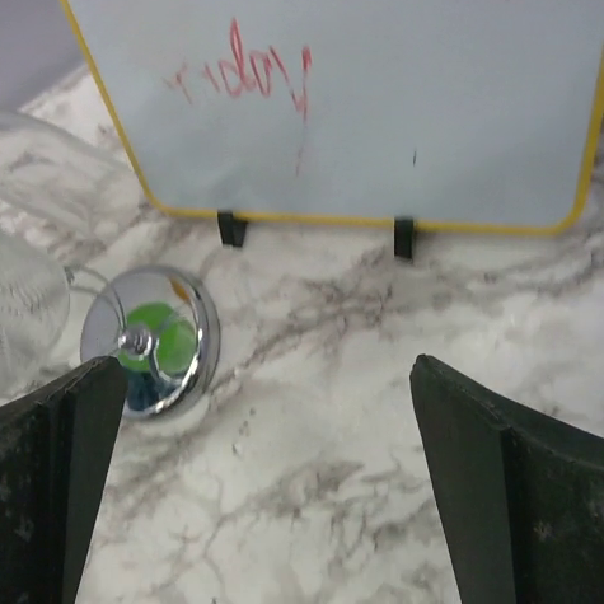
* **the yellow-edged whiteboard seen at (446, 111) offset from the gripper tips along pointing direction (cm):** 20.1
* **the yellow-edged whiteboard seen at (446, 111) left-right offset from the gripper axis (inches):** right by 4.1
